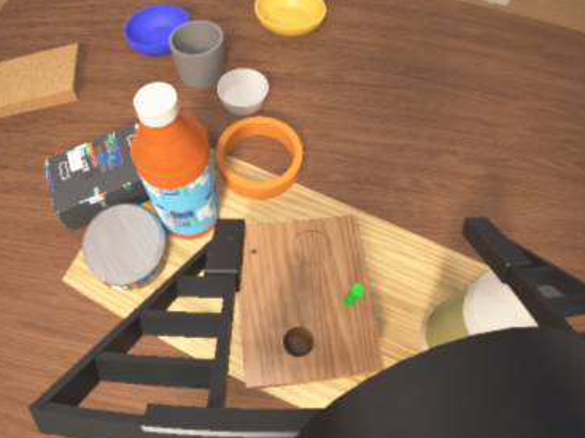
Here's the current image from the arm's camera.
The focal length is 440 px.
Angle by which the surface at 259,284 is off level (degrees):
0 deg
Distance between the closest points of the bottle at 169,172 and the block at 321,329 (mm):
30 millimeters
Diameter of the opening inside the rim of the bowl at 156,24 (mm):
84 millimeters
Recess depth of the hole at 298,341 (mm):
52 millimeters
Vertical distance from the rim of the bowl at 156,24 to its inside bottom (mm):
29 millimeters
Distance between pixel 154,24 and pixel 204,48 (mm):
97 millimeters
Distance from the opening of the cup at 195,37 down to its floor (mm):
55 millimeters
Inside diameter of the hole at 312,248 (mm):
35 millimeters
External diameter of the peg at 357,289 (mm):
9 millimeters
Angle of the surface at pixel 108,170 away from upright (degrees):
90 deg
